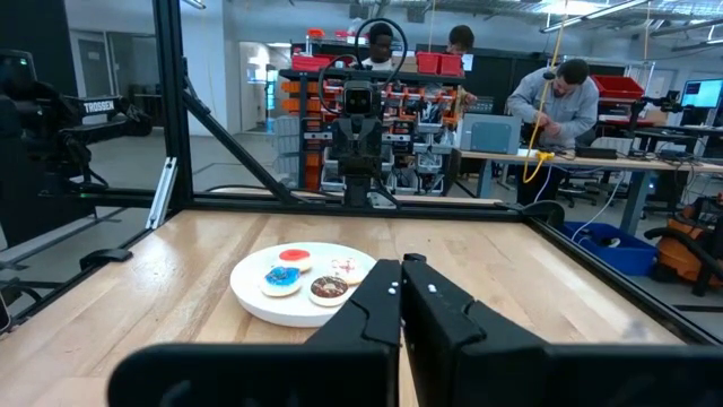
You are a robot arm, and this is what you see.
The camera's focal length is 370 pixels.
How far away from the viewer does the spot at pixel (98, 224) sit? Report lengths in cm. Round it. 271 cm
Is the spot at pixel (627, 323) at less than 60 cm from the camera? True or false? true
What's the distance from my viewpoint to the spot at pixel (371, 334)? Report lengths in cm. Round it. 6 cm
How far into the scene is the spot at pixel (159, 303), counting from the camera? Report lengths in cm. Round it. 43 cm
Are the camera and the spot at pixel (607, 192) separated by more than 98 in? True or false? true
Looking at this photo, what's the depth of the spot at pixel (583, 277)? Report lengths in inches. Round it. 22 in
